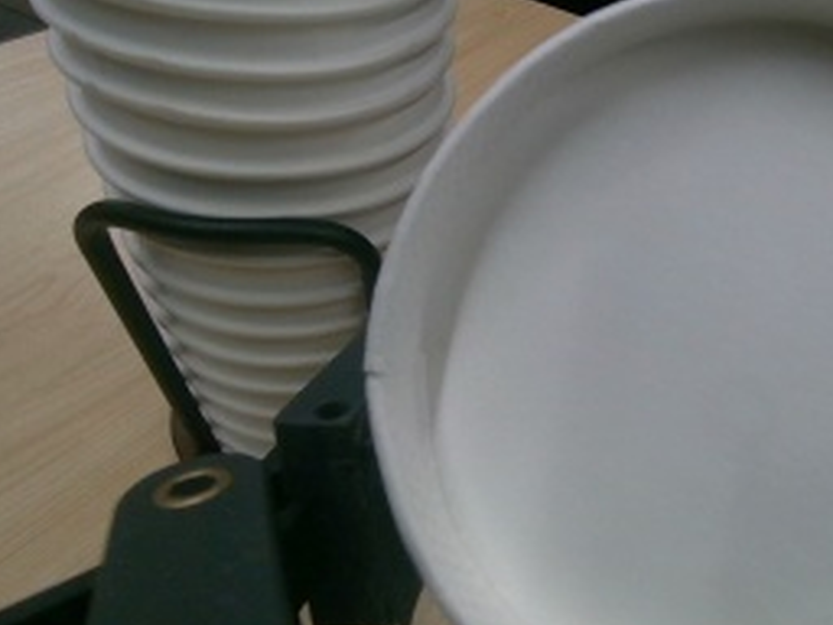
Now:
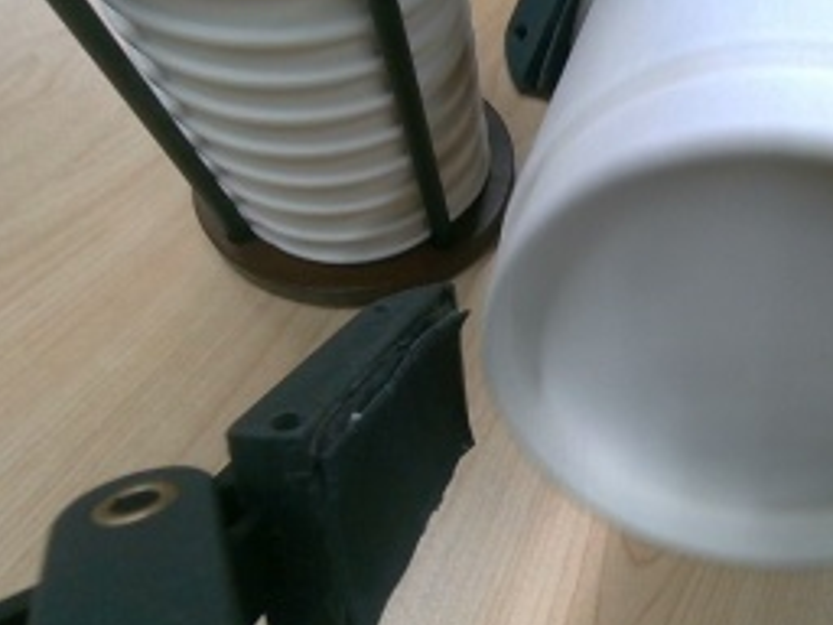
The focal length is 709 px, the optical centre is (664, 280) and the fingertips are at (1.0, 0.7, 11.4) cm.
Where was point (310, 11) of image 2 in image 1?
[308, 281]
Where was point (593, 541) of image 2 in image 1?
out of view
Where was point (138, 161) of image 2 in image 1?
[123, 377]
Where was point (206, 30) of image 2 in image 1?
[216, 291]
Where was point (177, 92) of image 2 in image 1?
[179, 334]
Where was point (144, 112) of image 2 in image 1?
[145, 350]
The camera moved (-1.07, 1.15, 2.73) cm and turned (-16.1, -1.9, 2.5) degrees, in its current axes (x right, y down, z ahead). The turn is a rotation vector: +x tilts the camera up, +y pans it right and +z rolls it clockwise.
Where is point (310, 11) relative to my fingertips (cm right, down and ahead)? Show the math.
Same point in image 1: (308, 281)
Lens distortion: small
Corrected for the turn = (308, 281) rotated by (16.1, 1.9, -2.5) degrees = (321, 94)
Parallax in y = 94 - 11 = 83 px
Pixels from centre = 94 - 280 = -186 px
Depth = (focal length * move down - pixels from centre * move ahead) / parallax = (709 * 1.15 - (-186) * 2.73) / 83 = (815.35 - (-507.78)) / 83 = 1323.13 / 83 = 15.9 cm
Right of the camera = (x - centre x) * depth / focal length = (310 - 664) * 15.9 / 709 = -7.9 cm
Down from the camera = (y - centre y) * depth / focal length = (11 - 280) * 15.9 / 709 = -6.0 cm
From the fingertips = (right, down, depth) - fingertips = (-7.9, -6.0, 15.9) - (1.0, 0.7, 11.4) = (-8.9, -6.7, 4.5) cm
Between the fingers? no
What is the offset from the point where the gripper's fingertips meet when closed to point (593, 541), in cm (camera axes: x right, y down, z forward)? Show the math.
Same point in image 1: out of view, so can't triangulate
Depth by eye ~ 20.4 cm
Right of the camera = (x - centre x) * depth / focal length = (593 - 664) * 20.4 / 709 = -2.0 cm
Down from the camera = (y - centre y) * depth / focal length = (541 - 280) * 20.4 / 709 = 7.5 cm
From the fingertips = (right, down, depth) - fingertips = (-2.0, 7.5, 20.4) - (1.0, 0.7, 11.4) = (-3.0, 6.8, 9.0) cm
Between the fingers? no
